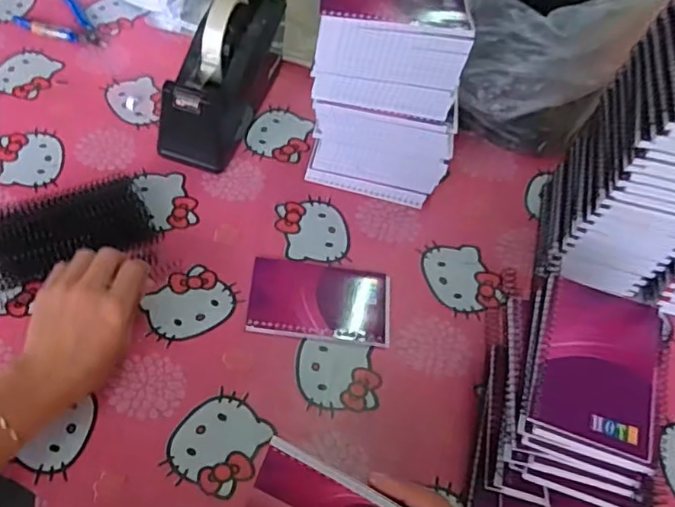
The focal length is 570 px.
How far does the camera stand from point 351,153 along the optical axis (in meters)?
0.62

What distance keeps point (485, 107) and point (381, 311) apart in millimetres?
287

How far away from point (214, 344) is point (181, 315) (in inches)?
1.73

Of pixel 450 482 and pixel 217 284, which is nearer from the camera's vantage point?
pixel 450 482

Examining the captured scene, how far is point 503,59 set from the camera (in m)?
0.67

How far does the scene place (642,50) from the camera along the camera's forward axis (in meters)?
0.54

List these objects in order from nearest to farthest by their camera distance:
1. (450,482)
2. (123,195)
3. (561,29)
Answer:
1. (450,482)
2. (123,195)
3. (561,29)

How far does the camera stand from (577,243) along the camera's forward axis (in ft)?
1.88

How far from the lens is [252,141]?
670 mm

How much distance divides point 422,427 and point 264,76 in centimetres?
44.3

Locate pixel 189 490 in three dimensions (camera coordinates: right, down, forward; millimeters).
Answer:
(-117, 188, 423)

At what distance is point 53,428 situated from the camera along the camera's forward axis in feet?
1.41

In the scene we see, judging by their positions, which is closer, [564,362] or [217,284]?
[564,362]

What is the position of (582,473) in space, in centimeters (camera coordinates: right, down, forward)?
(17.1, 15.8, 41.7)

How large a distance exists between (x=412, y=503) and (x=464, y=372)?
19.3 centimetres

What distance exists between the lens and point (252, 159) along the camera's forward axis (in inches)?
25.81

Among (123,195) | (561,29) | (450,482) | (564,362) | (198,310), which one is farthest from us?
(561,29)

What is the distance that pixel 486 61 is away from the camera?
674mm

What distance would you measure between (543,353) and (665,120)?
18.9cm

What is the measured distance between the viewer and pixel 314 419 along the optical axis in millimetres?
478

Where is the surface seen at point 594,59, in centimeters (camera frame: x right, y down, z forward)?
(26.1, -19.5, 67.3)

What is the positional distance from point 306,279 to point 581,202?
10.16 inches

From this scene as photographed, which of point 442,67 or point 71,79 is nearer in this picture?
point 442,67
